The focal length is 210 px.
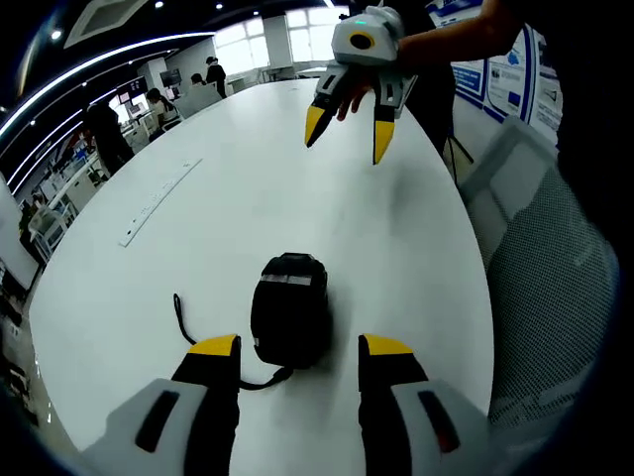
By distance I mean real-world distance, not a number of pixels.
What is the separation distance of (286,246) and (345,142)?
310 mm

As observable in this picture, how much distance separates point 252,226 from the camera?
0.281 metres

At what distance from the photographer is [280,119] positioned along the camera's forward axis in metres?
0.592

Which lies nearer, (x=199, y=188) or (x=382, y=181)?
(x=382, y=181)

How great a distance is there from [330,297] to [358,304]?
2.9 centimetres

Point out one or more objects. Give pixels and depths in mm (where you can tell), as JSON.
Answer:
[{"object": "tape measure", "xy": [289, 309], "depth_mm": 128}, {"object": "mesh office chair", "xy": [555, 288]}]

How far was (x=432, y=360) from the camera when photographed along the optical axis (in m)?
0.150

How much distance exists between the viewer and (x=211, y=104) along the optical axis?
1174mm

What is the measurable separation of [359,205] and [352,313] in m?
0.158

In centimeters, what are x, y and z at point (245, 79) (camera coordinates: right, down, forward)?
(-174.1, -446.4, 429.7)

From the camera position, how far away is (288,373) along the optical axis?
0.519 ft

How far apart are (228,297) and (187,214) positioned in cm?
19.2

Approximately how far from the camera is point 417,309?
0.186 meters

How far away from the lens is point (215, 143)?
0.523 meters

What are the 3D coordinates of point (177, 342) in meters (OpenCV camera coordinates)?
(-0.145, 0.112, 0.180)

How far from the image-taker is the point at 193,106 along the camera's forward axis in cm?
105.5

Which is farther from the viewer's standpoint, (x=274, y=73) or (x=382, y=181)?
(x=274, y=73)

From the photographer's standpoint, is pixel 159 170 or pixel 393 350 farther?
pixel 159 170
